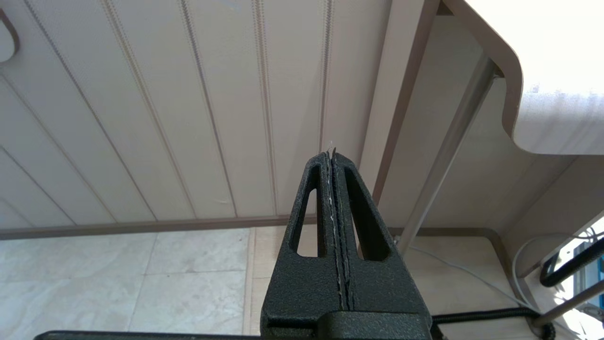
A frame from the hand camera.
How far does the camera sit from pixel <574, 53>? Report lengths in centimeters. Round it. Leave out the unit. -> 23
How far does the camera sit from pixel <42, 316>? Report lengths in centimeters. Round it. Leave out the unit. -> 81
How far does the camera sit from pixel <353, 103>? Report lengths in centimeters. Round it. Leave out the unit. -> 67
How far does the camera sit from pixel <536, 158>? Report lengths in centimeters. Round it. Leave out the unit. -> 75
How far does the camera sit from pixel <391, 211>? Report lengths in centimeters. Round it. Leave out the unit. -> 90
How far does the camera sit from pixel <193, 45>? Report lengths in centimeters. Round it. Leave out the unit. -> 56
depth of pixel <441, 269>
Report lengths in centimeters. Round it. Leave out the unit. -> 91
